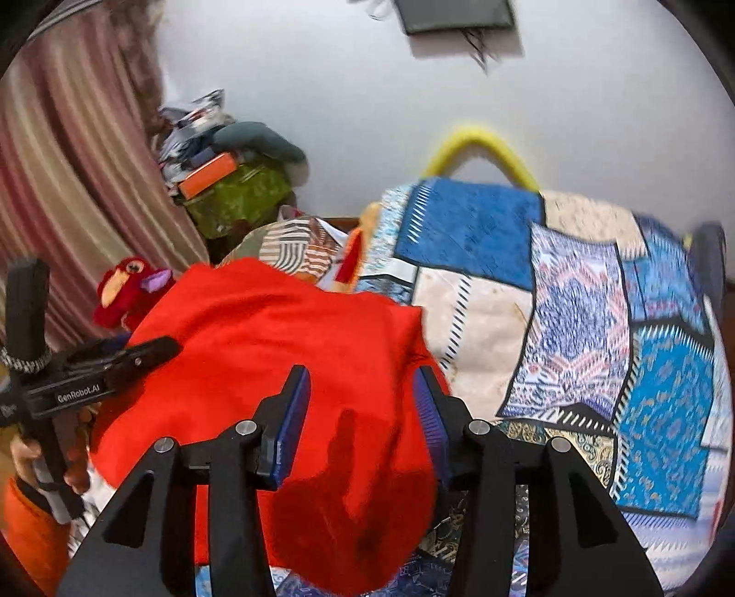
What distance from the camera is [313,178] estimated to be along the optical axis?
1.447 metres

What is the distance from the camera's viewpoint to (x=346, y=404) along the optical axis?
0.158 m

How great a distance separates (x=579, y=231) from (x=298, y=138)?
1352 millimetres

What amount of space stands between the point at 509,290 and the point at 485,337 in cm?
7.5

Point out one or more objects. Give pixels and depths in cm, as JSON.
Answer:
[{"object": "bed", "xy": [574, 321], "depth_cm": 31.3}]

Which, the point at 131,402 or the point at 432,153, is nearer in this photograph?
the point at 131,402

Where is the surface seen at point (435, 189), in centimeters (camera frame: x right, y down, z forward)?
(12.8, -18.9, 43.4)

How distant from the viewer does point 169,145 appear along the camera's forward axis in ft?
3.902

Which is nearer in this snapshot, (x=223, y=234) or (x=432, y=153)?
(x=432, y=153)

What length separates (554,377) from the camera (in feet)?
0.933

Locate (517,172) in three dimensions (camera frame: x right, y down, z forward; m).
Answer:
(0.649, -0.532, 0.932)

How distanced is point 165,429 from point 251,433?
0.105 meters

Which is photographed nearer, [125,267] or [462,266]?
[462,266]

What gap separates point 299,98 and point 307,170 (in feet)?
1.387

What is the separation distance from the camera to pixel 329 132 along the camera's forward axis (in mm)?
1187

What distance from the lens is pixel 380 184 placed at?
4.309 feet

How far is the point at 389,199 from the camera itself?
44.1 centimetres

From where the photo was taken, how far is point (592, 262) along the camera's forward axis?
333 millimetres
